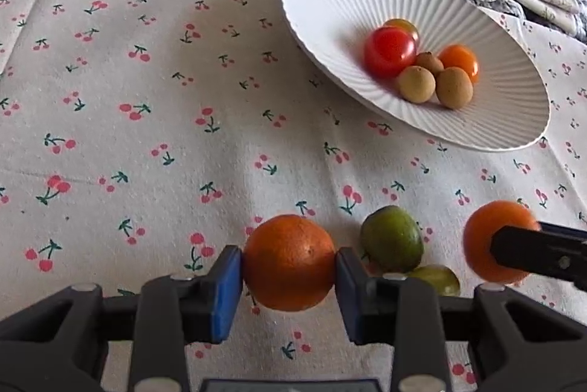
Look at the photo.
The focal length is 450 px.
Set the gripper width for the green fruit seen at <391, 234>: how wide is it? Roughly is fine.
~0.03 m.

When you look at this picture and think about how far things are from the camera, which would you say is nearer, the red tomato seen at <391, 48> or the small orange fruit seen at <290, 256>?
The small orange fruit.

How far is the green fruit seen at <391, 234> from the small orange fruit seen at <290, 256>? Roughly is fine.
~0.09 m.

